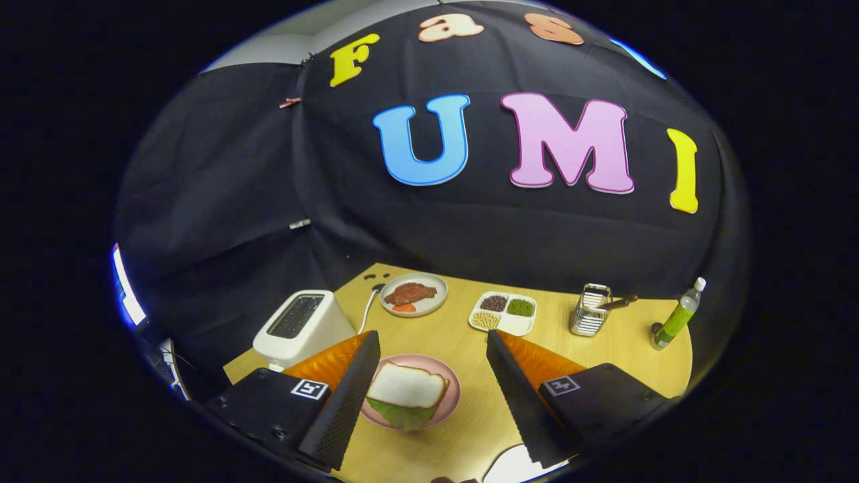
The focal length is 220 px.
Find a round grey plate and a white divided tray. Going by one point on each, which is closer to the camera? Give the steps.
Round grey plate: at (424, 305), depth ~ 60.6 cm
White divided tray: at (520, 327), depth ~ 45.2 cm
Depths: 45.2 < 60.6
Answer: white divided tray
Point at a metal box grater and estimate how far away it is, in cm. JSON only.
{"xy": [590, 312], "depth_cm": 36.3}
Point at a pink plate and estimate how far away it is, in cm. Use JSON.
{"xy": [451, 396], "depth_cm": 30.9}
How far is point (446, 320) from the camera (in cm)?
53.9
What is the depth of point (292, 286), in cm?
90.4
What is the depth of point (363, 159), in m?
0.711
